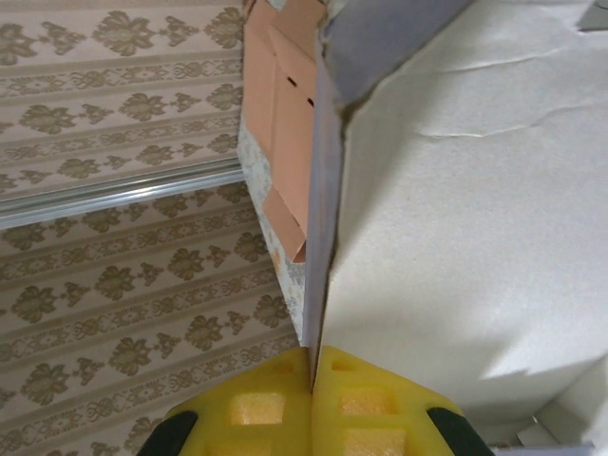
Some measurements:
Operator: Between pixel (249,150) and pixel (288,110), what's closest to the camera?
Robot: pixel (288,110)
Operator: What's the straight distance from pixel (60,204) over to pixel (390,398)? [millimeters]
Robot: 811 mm
Operator: From the viewpoint of this shot, is pixel (390,398) under 88 mm away? (Y/N)
Robot: Y
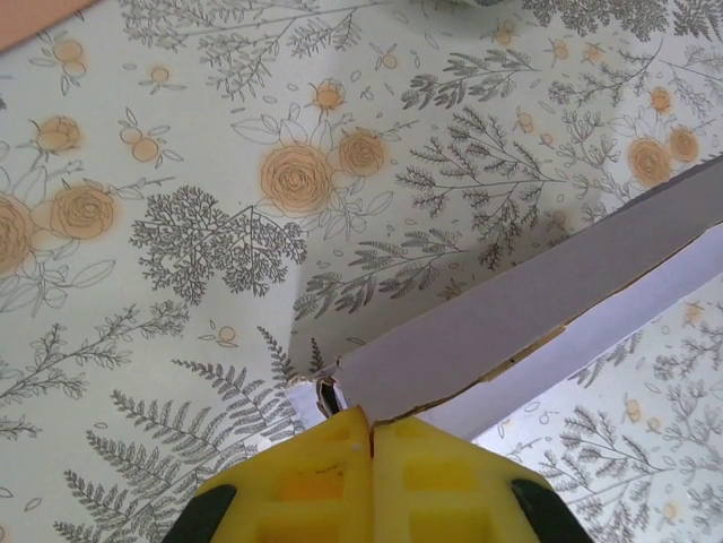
Operator: Between pixel (264,431) and pixel (450,272), what's closest to the camera?
Robot: pixel (264,431)
Operator: What's the straight distance from pixel (122,429) over to pixel (138,241)? [millimeters]
Robot: 89 mm
Operator: From the viewpoint of this shot, is pixel (225,18) under 300 mm away? (Y/N)
Robot: Y
